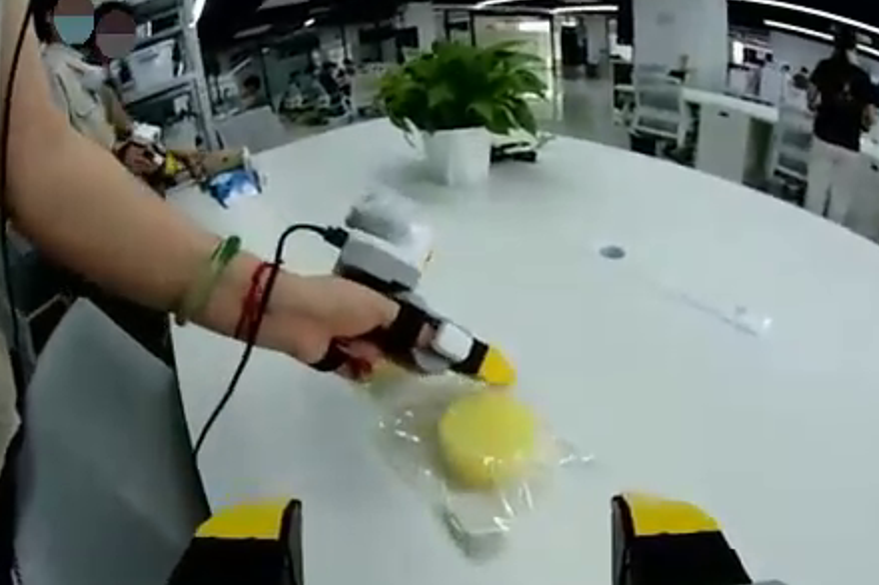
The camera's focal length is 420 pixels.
Prompt: narrower than 10 centimetres, the round yellow silicone block?
Response: yes

Prompt: Distance of the round yellow silicone block from the lens?
Response: about 31.4 centimetres

Prompt: So how far away from us is the potted plant in this picture?
Response: about 76.2 centimetres

Prompt: How far is the potted plant at 460,94 away from the round yellow silicone block at 486,430?
Response: about 69.7 centimetres

